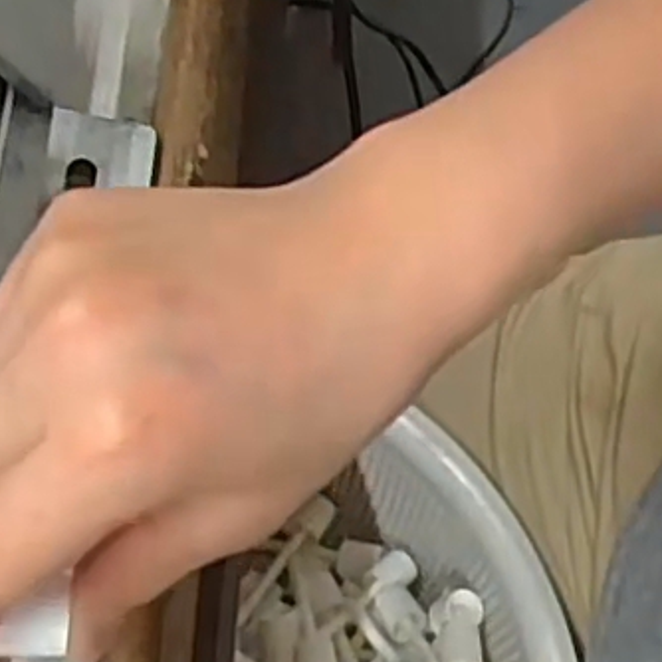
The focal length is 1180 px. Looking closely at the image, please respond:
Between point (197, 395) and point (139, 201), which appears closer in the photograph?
point (197, 395)

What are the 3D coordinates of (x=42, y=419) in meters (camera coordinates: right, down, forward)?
(-0.051, 0.015, 0.216)

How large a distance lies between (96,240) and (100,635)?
0.092 metres

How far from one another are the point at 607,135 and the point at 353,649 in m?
0.366

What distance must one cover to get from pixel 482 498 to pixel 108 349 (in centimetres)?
32.6

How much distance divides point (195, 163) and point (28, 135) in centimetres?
7.2

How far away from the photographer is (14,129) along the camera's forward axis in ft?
1.023

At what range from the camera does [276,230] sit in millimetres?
242

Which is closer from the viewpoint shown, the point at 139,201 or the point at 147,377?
the point at 147,377

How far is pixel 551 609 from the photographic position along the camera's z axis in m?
0.488

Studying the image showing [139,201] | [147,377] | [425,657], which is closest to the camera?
[147,377]

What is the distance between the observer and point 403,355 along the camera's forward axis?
0.239m

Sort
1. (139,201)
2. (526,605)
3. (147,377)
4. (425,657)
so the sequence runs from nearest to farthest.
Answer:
1. (147,377)
2. (139,201)
3. (526,605)
4. (425,657)

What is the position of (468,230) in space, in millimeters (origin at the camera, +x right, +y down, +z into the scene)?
(29, -21, 250)

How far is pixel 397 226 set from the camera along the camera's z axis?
0.246m

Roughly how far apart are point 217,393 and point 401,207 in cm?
6.0

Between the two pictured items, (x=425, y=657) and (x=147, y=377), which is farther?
(x=425, y=657)

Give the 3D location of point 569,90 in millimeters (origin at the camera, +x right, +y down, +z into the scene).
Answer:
(56, -56, 269)

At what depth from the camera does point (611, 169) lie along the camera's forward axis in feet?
0.865

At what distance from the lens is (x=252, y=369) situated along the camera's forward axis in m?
0.222

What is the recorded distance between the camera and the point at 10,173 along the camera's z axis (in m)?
0.303

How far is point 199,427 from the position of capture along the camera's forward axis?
0.214m
